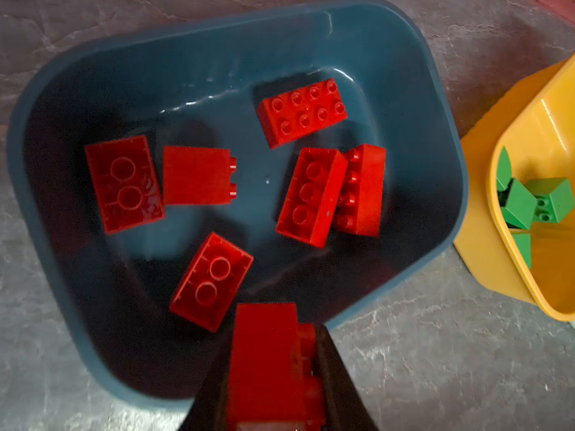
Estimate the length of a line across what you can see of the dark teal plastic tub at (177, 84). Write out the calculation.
Physical size ≈ 24.3 cm
Opposite edges: (40, 261), (448, 106)
Apparent size = sqrt((448 - 40)^2 + (261 - 106)^2) = 436 px
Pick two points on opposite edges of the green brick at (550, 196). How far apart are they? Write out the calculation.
Physical size ≈ 4.5 cm
Opposite edges: (546, 178), (556, 222)
Apparent size = sqrt((556 - 546)^2 + (222 - 178)^2) = 45 px
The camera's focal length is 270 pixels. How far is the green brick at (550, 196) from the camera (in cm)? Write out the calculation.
Distance from the camera = focal length * physical size / apparent size = 270 * 4.5 / 45 = 27.0 cm
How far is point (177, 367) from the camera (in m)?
0.141
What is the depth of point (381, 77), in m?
0.218
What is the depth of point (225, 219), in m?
0.196
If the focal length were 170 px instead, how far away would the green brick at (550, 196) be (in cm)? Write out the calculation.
Distance from the camera = focal length * physical size / apparent size = 170 * 4.5 / 45 = 17.0 cm
